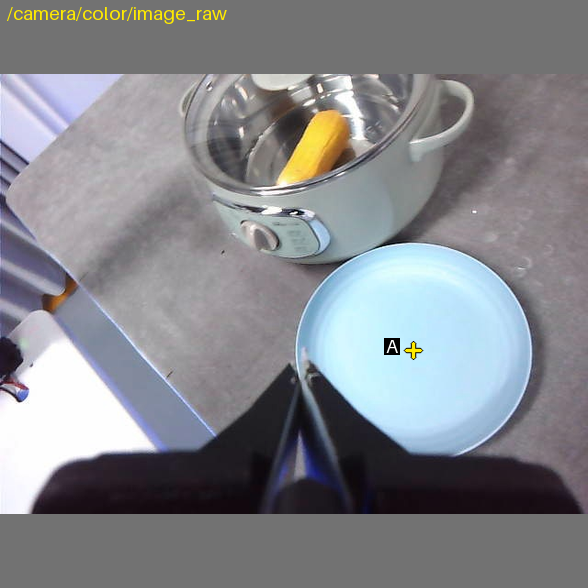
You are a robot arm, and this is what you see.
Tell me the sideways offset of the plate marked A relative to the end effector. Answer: Right: 10.3 centimetres
